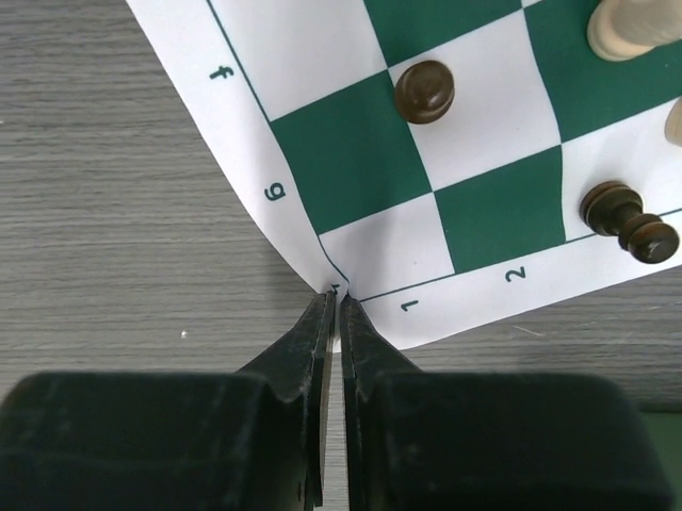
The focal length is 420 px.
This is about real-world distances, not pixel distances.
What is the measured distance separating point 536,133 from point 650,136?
0.033 meters

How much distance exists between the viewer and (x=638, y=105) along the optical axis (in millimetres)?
118

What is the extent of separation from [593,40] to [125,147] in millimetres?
138

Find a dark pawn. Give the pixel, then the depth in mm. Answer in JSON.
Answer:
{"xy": [424, 92], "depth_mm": 113}

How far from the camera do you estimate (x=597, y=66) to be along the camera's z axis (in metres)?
0.115

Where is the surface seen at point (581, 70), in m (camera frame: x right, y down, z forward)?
(0.067, -0.052, 0.115)

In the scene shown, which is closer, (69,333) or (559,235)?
(559,235)

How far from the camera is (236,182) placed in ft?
0.435

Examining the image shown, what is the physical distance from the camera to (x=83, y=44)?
11.5cm

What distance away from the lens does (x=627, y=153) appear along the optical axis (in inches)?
4.89

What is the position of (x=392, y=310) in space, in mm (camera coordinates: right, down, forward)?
(18, 20, 150)

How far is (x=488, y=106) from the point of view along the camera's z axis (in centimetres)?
12.0

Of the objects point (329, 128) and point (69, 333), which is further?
point (69, 333)

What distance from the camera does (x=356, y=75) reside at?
0.386ft

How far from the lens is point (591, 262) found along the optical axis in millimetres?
140

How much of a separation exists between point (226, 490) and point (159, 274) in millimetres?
133

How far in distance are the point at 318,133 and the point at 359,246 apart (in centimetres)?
3.9
